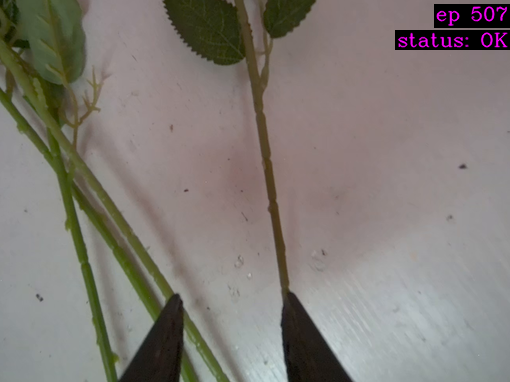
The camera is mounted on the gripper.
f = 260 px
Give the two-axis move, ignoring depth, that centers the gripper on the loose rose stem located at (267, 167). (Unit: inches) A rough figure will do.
right: 1in, up: 1in

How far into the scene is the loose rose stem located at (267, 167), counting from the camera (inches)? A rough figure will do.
5in

